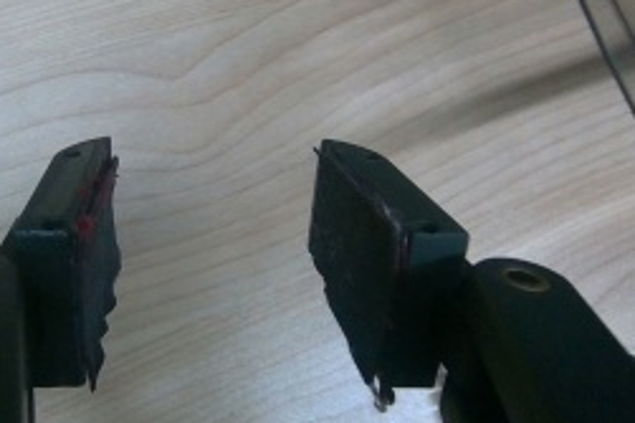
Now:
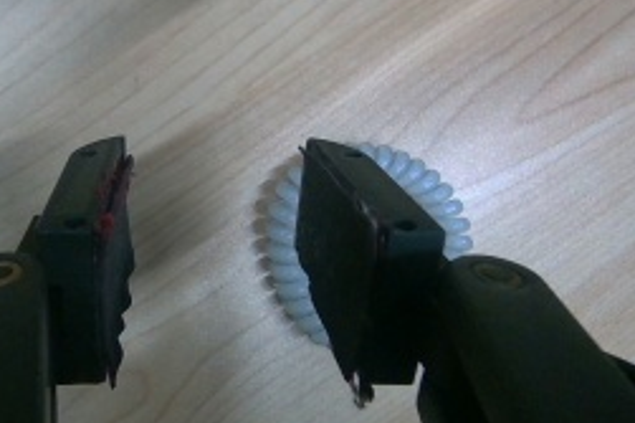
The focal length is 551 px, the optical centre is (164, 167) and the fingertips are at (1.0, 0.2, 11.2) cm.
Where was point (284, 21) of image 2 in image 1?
[472, 178]
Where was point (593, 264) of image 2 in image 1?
out of view
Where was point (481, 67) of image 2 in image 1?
out of view
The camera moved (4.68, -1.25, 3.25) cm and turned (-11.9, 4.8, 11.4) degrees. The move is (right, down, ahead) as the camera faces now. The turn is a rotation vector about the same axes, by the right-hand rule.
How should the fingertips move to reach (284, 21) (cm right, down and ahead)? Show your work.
In image 1: (472, 178)
Lens distortion: small
Without the rotation = (472, 178) rotated by (11.9, -4.8, -11.4) degrees = (407, 9)
Shift in x = 407 - 284 = 123 px
Pixels from centre = 407 - 164 = 243 px
Depth = (focal length * move right - pixels from centre * move ahead) / shift = (551 * 4.68 - 243 * 3.25) / 123 = (2578.68 - 789.75) / 123 = 1788.93 / 123 = 14.5 cm
Right of the camera = (x - centre x) * depth / focal length = (284 - 164) * 14.5 / 551 = 3.2 cm
Down from the camera = (y - centre y) * depth / focal length = (21 - 167) * 14.5 / 551 = -3.8 cm
Offset = (right, down, depth) - fingertips = (3.2, -3.8, 14.5) - (1.0, 0.2, 11.2) = (2.2, -4.0, 3.3) cm
Would the fingertips close on that exact spot? no
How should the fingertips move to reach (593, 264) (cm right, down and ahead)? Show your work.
In image 1: out of view, so can't triangulate
Depth by eye ~ 14.9 cm
Right of the camera = (x - centre x) * depth / focal length = (593 - 164) * 14.9 / 551 = 11.6 cm
Down from the camera = (y - centre y) * depth / focal length = (264 - 167) * 14.9 / 551 = 2.6 cm
Offset = (right, down, depth) - fingertips = (11.6, 2.6, 14.9) - (1.0, 0.2, 11.2) = (10.6, 2.4, 3.7) cm
Would the fingertips close on that exact spot? no
